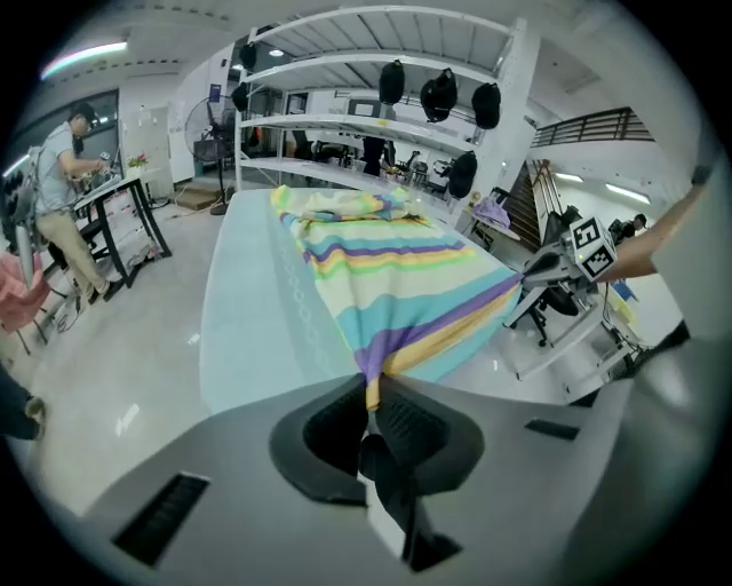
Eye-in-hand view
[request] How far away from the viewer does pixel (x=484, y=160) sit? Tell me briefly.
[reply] About 67.7 centimetres from the camera.
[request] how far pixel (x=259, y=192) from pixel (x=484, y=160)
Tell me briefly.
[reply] Around 106.6 centimetres, point to point.
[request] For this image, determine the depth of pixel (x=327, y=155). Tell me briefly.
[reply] Depth: 246.9 centimetres.
